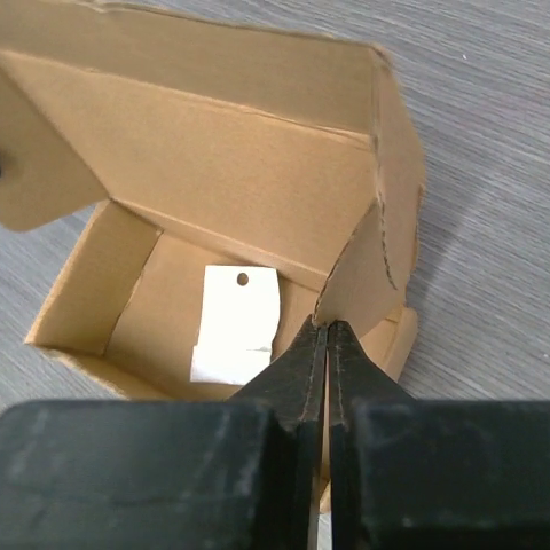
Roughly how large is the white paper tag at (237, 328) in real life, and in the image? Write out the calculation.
True size ≈ 6.6 cm
Edges: (229, 383), (246, 267)
Apparent size = √((246 - 229)² + (383 - 267)²) = 117 px
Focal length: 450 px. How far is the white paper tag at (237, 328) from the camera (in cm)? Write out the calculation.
Distance = focal length × true size / apparent size = 450 × 6.6 / 117 = 25.4 cm
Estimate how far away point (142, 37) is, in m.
0.124
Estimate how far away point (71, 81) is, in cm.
16.1
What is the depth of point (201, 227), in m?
0.229
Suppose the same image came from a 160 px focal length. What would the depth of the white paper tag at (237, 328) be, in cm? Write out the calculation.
Distance = focal length × true size / apparent size = 160 × 6.6 / 117 = 9.0 cm
